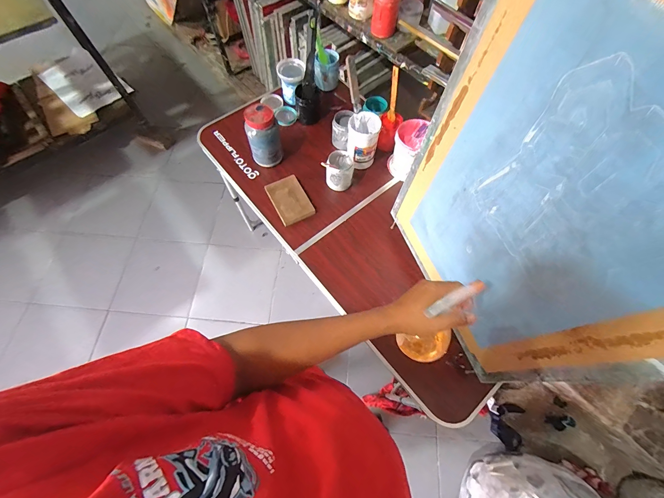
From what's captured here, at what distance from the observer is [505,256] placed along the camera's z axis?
46.8 cm

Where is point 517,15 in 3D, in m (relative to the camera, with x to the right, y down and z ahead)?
(0.216, -0.272, 0.339)

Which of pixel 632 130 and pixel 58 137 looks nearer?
pixel 632 130

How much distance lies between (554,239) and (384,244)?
1.576 ft

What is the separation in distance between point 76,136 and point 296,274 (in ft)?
4.36

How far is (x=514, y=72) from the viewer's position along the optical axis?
36.2 centimetres

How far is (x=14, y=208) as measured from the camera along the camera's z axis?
152.8 cm

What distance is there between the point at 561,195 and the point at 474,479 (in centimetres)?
113.7

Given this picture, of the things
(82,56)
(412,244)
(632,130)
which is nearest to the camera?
(632,130)

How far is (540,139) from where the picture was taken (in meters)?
0.36

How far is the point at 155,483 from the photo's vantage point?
0.582 ft

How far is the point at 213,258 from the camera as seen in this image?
5.130 feet

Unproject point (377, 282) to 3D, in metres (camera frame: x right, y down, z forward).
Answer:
(0.120, 0.088, 0.773)

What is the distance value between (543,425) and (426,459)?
554mm

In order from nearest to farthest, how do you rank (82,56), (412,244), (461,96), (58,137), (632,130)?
(632,130)
(461,96)
(412,244)
(58,137)
(82,56)

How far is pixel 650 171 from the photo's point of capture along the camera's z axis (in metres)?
0.27

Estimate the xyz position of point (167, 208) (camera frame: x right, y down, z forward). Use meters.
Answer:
(-0.895, -0.219, 1.577)

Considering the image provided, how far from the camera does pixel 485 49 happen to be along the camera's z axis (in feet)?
1.28

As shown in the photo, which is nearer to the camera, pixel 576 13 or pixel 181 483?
pixel 181 483

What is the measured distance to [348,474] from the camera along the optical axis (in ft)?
0.88

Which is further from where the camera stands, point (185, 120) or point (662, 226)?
point (185, 120)

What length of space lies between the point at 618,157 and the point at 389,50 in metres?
1.06

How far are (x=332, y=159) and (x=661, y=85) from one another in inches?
28.74
